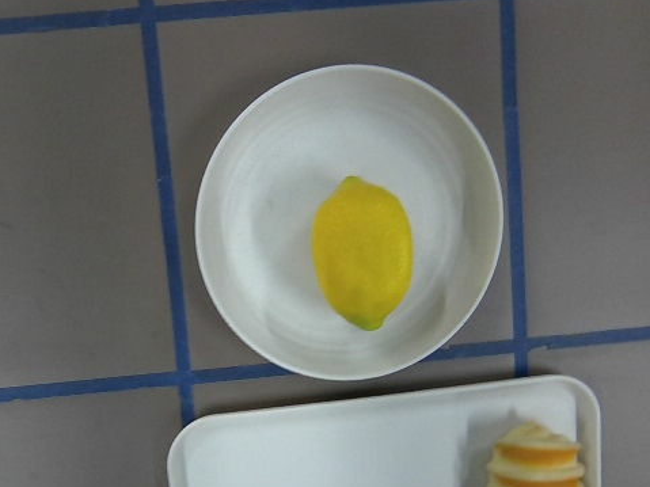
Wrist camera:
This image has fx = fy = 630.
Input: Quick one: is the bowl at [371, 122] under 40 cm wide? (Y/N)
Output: Y.
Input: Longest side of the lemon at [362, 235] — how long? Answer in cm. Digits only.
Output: 9.1
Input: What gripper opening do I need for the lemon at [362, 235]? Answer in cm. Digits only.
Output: 6.0
